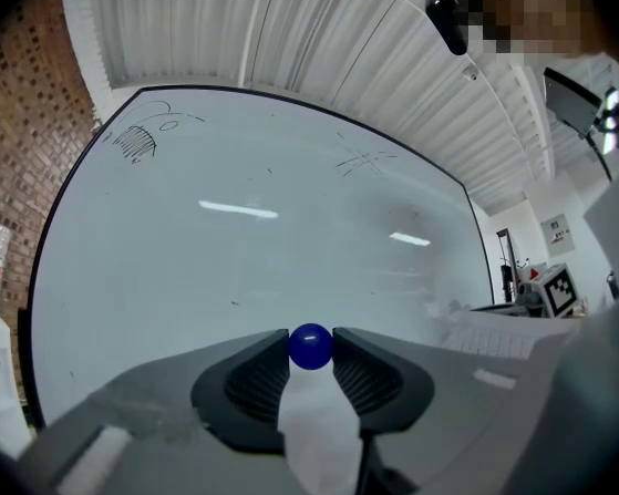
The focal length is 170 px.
- What distance is there between the surface at [367, 172] and the surface at [192, 307], in cm? Reply in plain English.
- Approximately 37.4 cm.
- Can the camera see the round blue magnet right now? True or false?
- True
